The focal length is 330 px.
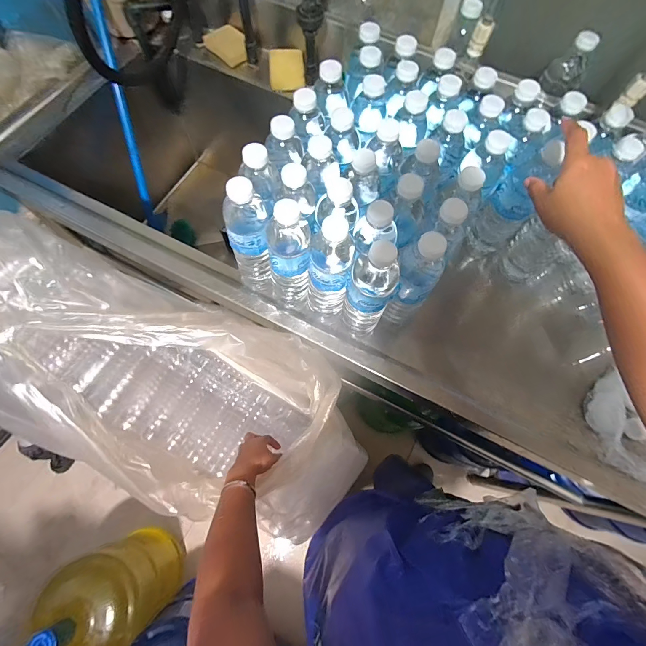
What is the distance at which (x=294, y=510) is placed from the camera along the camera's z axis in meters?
0.61

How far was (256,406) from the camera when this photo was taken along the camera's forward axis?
2.629 feet

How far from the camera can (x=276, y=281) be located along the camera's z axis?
561 mm

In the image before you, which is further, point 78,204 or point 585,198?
point 78,204

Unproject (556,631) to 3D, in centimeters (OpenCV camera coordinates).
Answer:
(12.7, 16.7, 17.8)

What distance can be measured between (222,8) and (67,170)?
0.52 meters

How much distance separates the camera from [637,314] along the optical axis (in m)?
0.31

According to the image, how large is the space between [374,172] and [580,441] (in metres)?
0.50

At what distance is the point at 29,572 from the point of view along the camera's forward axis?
115.1cm

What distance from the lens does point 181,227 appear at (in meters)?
0.96

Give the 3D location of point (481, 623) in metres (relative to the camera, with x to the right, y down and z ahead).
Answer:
(0.102, 0.194, 0.212)

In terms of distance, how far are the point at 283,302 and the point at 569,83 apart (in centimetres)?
58.7

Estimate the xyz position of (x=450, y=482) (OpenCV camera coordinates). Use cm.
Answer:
(52.1, 65.2, 134.2)

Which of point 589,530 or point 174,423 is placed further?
point 589,530

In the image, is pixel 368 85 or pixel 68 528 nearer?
pixel 368 85

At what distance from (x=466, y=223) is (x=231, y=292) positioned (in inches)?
17.36

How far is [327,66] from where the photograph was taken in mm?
472

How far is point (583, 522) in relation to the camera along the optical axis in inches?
44.72

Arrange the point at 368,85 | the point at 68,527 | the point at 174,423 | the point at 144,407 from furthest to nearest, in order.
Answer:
the point at 68,527
the point at 174,423
the point at 144,407
the point at 368,85

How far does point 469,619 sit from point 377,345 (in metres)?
0.37

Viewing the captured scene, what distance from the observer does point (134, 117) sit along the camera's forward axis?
834mm

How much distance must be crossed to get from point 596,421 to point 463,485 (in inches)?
35.67

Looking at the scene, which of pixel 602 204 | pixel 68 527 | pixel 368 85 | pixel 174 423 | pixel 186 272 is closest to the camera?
pixel 602 204
